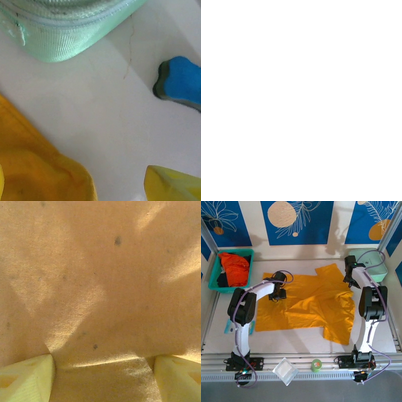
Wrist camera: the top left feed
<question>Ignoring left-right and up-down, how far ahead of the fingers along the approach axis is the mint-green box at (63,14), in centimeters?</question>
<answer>Ignoring sideways offset, the mint-green box at (63,14) is ahead of the fingertips along the gripper's axis by 2.7 cm.</answer>
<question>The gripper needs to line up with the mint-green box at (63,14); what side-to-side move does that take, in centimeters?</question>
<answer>Seen from the wrist camera, the mint-green box at (63,14) is offset from the fingertips by 0.6 cm left.</answer>
